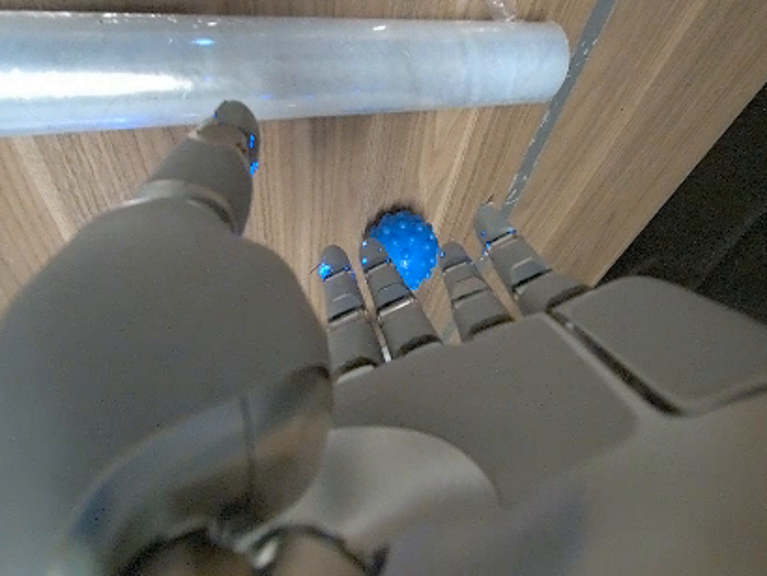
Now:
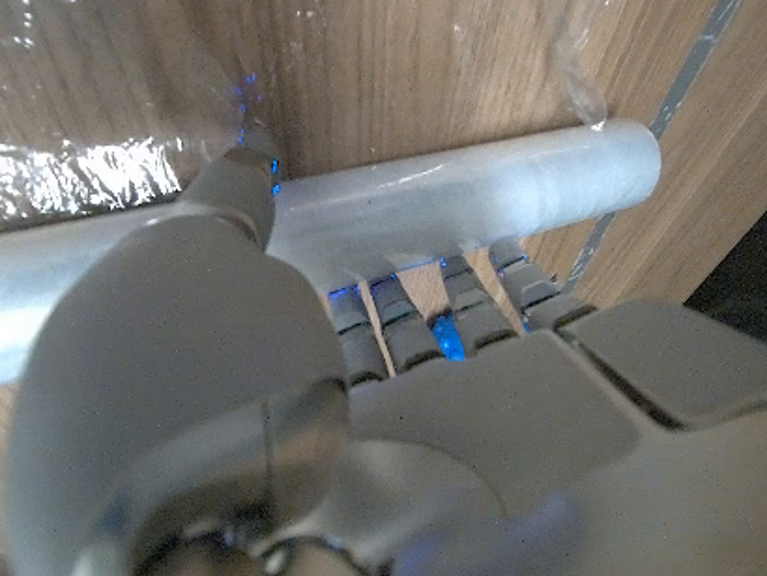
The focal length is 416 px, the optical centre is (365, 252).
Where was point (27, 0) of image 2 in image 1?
out of view
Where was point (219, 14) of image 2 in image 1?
out of view
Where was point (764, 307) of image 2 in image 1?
[687, 264]
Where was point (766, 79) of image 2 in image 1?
[675, 32]
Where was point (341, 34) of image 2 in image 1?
out of view
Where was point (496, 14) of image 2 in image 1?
out of view
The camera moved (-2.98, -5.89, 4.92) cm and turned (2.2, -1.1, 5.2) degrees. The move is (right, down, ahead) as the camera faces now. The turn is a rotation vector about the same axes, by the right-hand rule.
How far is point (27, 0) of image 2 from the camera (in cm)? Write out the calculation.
Match in image 1: out of view, so can't triangulate
Estimated depth ≈ 11.1 cm
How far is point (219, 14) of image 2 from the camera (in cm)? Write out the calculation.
Match in image 1: out of view, so can't triangulate
Estimated depth ≈ 12.9 cm
